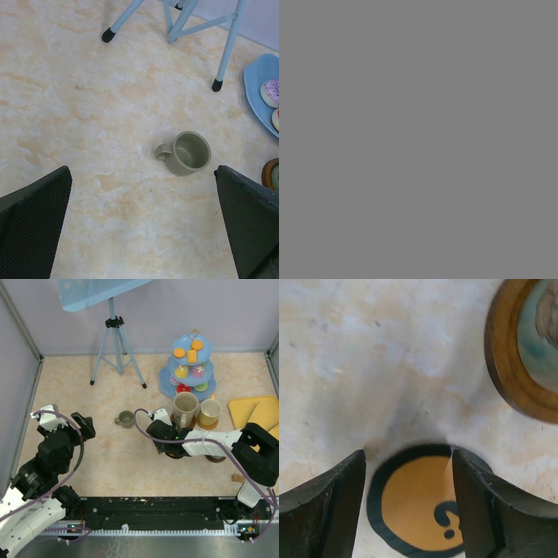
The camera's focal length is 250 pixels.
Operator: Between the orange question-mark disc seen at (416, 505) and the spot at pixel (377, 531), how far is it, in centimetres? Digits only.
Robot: 3
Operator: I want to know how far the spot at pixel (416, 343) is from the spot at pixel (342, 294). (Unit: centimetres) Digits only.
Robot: 5
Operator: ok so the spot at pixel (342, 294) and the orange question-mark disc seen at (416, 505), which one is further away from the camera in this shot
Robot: orange question-mark disc seen at (416, 505)
